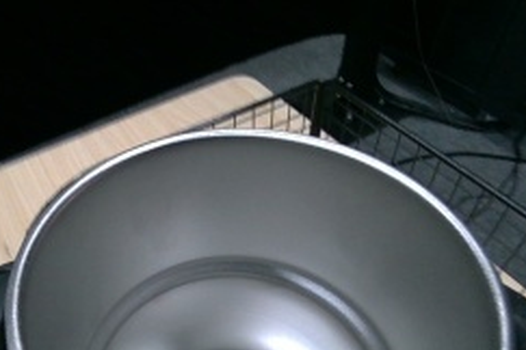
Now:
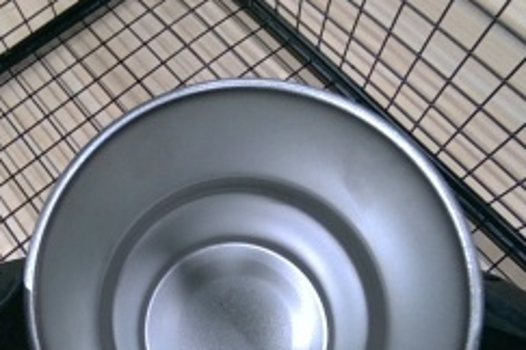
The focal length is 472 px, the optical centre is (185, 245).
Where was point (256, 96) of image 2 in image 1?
moved
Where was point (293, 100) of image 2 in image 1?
moved
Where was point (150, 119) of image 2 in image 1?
moved
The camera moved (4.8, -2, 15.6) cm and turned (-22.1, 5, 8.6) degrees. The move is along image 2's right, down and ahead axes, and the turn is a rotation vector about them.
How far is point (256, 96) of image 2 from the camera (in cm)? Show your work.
Same point in image 1: it moved, so can't triangulate
Depth ≈ 8.1 cm
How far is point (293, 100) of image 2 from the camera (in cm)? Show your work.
Same point in image 1: it moved, so can't triangulate
Depth ≈ 8.0 cm
